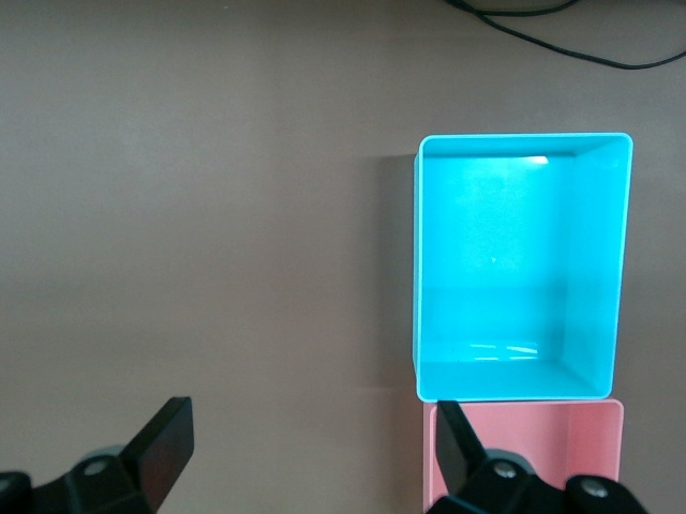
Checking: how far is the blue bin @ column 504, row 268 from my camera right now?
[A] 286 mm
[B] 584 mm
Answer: [B] 584 mm
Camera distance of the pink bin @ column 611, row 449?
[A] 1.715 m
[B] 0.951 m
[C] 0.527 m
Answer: [C] 0.527 m
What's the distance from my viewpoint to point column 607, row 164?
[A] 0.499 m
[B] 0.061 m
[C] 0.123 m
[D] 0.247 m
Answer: [A] 0.499 m
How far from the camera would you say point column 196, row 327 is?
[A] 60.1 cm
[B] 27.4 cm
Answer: [A] 60.1 cm
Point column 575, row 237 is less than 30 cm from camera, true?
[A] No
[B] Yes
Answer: [A] No
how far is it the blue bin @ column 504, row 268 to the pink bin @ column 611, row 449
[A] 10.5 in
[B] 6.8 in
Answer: [A] 10.5 in
